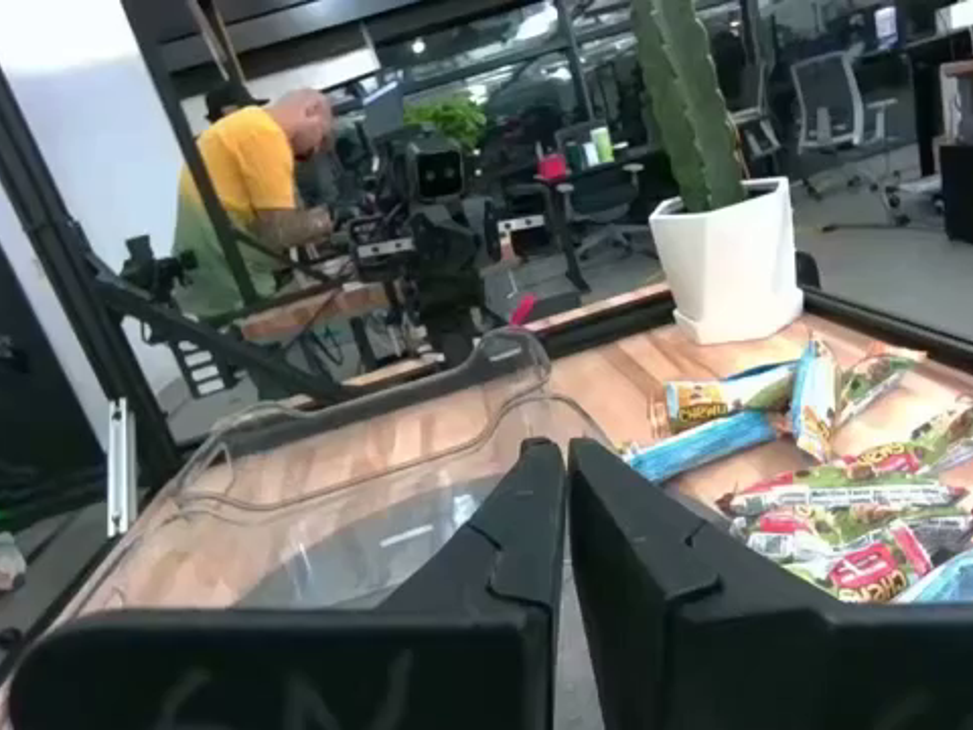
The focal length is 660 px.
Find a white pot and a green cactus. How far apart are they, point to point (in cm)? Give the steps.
White pot: pixel (726, 250), depth ≈ 62.7 cm
Green cactus: pixel (682, 82), depth ≈ 61.5 cm
Offset across the image ≈ 16.2 cm
Depth offset = 62.7 - 61.5 = 1.2 cm
Total distance = √(offset across the image² + depth offset²) = √(16.2² + 1.2²) = 16.2 cm
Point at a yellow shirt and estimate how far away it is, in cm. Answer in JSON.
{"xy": [244, 144], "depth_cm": 190.9}
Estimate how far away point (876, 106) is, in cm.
455.6
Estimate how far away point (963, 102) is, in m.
3.367
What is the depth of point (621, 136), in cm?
468.4
